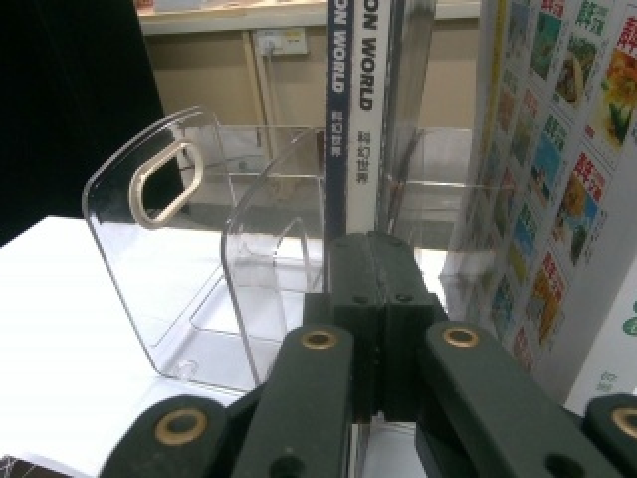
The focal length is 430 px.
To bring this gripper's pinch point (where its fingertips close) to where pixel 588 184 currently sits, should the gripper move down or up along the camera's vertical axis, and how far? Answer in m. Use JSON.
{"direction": "up", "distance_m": 0.025}

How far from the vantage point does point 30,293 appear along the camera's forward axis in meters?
0.39

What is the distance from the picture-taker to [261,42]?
1.47m

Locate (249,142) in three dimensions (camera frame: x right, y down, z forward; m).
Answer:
(-0.052, -0.074, 0.333)

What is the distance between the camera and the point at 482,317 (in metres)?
0.23

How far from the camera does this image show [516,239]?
7.12 inches

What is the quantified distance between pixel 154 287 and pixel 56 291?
0.17 m

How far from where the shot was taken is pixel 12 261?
17.17 inches

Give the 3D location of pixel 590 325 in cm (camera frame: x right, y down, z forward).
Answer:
(7.3, 2.3, 11.4)

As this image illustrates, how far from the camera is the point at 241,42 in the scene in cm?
148.9

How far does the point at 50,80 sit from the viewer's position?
127.4 centimetres

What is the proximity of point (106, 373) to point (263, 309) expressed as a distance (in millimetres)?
135

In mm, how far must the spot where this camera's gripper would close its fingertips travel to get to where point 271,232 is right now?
160

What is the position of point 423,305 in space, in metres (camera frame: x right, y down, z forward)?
(0.019, 0.012, 0.079)

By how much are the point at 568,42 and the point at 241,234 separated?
0.538 ft

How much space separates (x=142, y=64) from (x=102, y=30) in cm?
13.0

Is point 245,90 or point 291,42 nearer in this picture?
point 291,42

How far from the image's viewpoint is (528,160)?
173mm

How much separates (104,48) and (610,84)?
143.9cm

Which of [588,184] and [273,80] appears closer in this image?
[588,184]

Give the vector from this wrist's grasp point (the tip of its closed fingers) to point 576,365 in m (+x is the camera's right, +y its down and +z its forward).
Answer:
(0.063, 0.027, 0.009)

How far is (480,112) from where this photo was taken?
253 millimetres

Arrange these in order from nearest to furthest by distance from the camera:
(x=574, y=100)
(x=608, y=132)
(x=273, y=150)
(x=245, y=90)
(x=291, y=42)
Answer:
(x=608, y=132) → (x=574, y=100) → (x=273, y=150) → (x=291, y=42) → (x=245, y=90)

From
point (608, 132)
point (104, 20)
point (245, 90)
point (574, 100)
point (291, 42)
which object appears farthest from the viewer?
point (245, 90)

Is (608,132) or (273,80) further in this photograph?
(273,80)

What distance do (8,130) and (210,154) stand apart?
49.37 inches

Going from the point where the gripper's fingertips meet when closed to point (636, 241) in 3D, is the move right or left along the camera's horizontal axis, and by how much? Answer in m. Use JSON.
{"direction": "right", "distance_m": 0.061}
